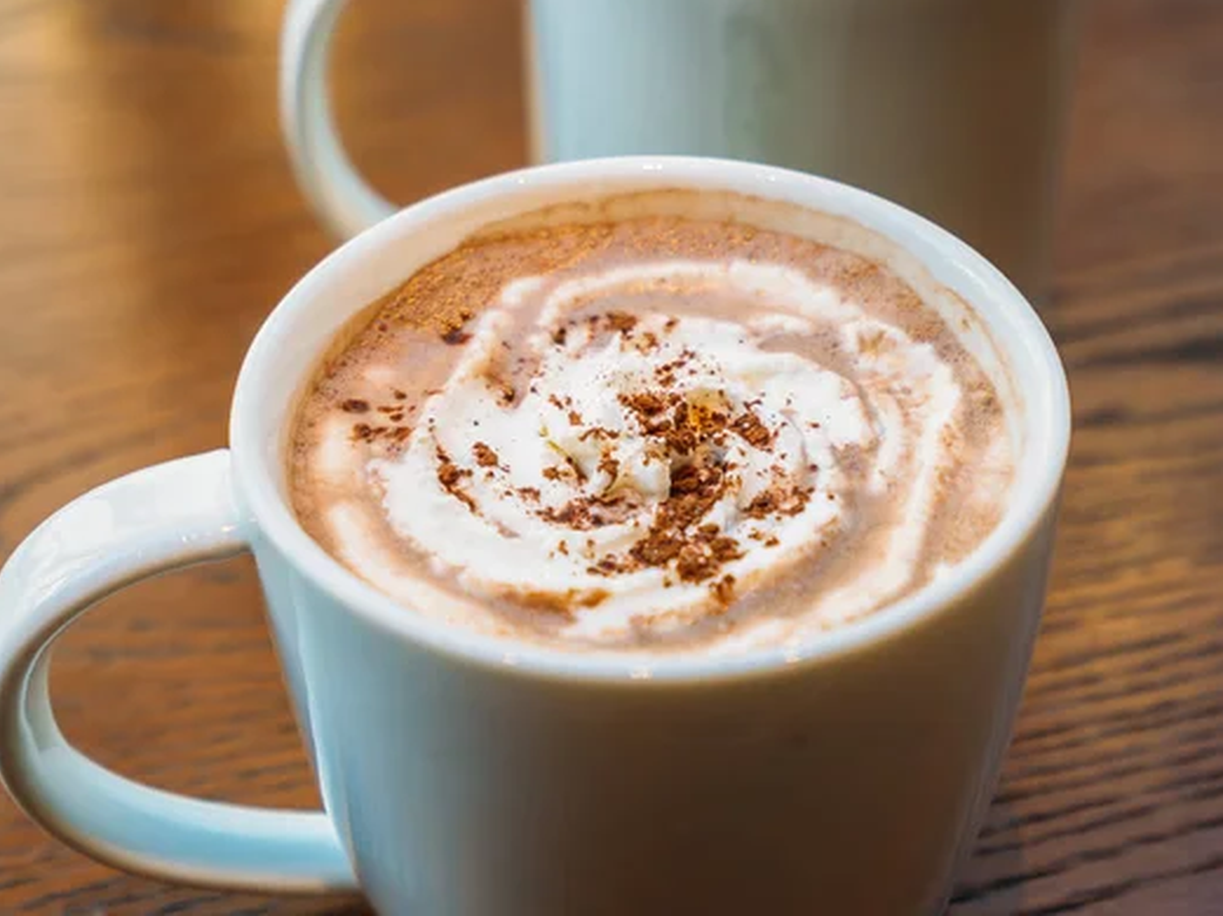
Need the closer of the mug handle at pixel (71, 778) and the cup rim at pixel (660, 665) to the camera. Answer: The cup rim
Quick check: how far is the brown beverage at pixel (656, 433) from the mug handle at pixel (71, 778), in mm? Answer: Approx. 77 mm
is the brown beverage further away than 400 mm from cam Answer: No
Range to the surface at (512, 557), in mm? Answer: Approx. 299 mm
Give me the direct distance from the surface at (890, 409) to the cup rim at pixel (660, 665). (in mm) Answer: Approx. 60 mm
How much distance separates the camera from the surface at (691, 379), in mm? Answer: Approx. 322 mm
Need depth of the surface at (890, 409) from the camera. (in mm) Answer: Approx. 318 mm
depth of the surface at (273, 367)
(in mm) Answer: Approx. 312 mm
